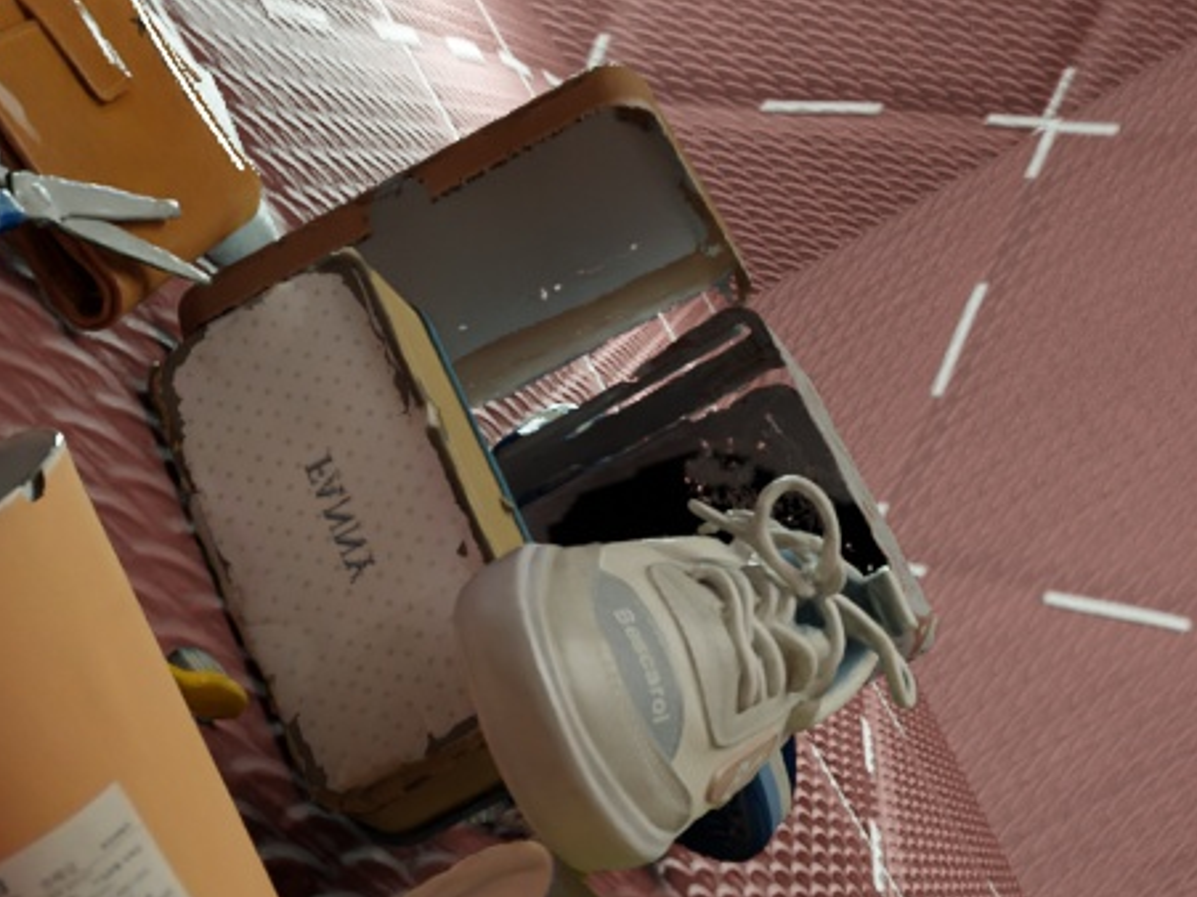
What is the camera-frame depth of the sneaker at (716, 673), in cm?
68.3
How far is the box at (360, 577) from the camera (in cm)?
74.5
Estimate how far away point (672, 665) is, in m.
0.989
